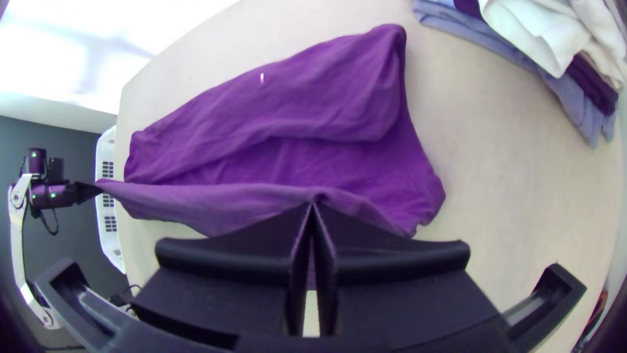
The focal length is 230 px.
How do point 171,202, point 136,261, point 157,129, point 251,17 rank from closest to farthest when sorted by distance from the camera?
point 171,202
point 251,17
point 157,129
point 136,261

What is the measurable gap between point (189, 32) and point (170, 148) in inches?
10.50

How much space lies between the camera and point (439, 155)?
0.631 ft

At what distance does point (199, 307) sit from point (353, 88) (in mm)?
195

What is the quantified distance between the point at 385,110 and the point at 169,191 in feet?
0.874

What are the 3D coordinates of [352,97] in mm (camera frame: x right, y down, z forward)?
(34, -47, 196)

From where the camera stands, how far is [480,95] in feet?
0.584

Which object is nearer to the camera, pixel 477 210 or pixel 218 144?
pixel 477 210

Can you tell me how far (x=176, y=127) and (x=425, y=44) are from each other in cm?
37.7

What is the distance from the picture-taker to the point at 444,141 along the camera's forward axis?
7.54 inches

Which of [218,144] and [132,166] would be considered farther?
[132,166]

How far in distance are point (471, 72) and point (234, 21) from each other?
365 millimetres

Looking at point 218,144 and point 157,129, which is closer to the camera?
point 218,144

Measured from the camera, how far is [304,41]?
0.265m

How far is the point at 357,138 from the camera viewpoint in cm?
20.1

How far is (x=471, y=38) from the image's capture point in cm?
17.9

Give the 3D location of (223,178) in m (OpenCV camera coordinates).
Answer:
(-0.114, 0.035, 0.264)

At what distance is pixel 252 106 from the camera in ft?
0.773

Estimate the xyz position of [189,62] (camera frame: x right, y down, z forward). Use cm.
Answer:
(-24.6, -17.2, 36.8)

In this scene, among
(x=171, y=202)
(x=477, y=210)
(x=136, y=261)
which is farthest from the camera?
(x=136, y=261)

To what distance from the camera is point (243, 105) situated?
23.9cm

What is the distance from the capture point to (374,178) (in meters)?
0.199

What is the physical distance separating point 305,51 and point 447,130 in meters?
0.166
